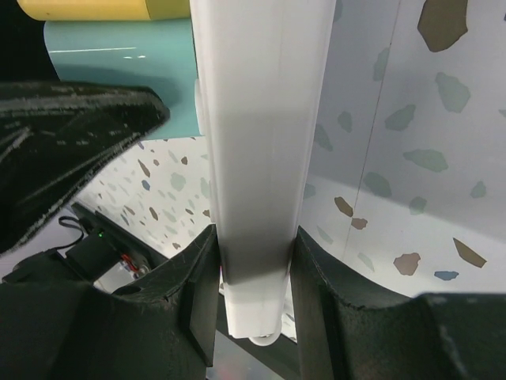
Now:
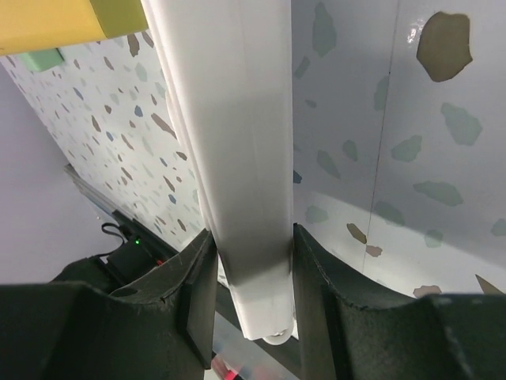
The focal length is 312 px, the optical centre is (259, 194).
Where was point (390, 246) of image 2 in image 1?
[375, 217]
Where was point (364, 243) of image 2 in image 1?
[350, 216]
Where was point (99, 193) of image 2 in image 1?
hidden
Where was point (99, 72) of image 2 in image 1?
hidden
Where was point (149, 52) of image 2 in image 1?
hidden
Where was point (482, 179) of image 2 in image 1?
[467, 144]
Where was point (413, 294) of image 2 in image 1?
[395, 266]
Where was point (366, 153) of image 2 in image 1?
[360, 124]
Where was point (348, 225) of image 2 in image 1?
[336, 198]
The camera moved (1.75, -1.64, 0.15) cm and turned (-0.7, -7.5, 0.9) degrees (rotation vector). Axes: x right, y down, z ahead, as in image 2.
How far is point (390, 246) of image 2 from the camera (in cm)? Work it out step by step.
Match in image 1: (375, 217)
Lens distortion: small
Corrected for the turn = (375, 217) rotated by (0.7, 7.5, -0.9) degrees = (424, 212)
Shift in x = 424 − 390 = 34 px
Pixels from centre = 424 − 259 = 165 px
Depth = (focal length × move right − pixels from centre × move ahead) / shift = (312 × 1.75 − 165 × 0.15) / 34 = (546 − 24.75) / 34 = 521.25 / 34 = 15.3 cm
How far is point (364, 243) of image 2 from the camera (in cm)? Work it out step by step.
Match in image 1: (350, 216)
Lens distortion: small
Corrected for the turn = (350, 216) rotated by (0.7, 7.5, -0.9) degrees = (397, 211)
Shift in x = 397 − 364 = 33 px
Pixels from centre = 397 − 259 = 138 px
Depth = (focal length × move right − pixels from centre × move ahead) / shift = (312 × 1.75 − 138 × 0.15) / 33 = (546 − 20.7) / 33 = 525.3 / 33 = 15.9 cm
